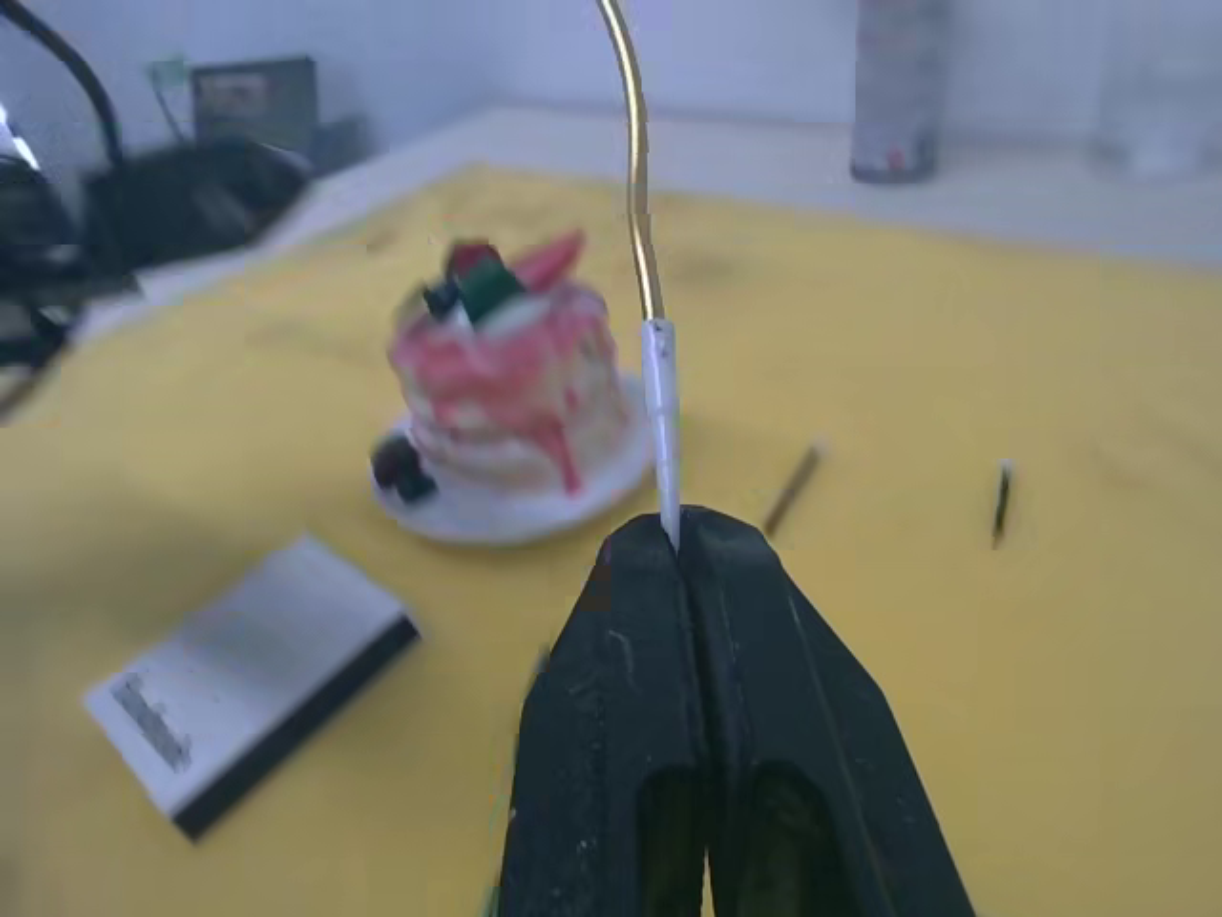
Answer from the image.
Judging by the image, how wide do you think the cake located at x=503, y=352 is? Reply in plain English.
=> Edge to edge, the cake located at x=503, y=352 spans 78 mm.
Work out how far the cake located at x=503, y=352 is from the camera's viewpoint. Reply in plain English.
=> The depth of the cake located at x=503, y=352 is 248 mm.
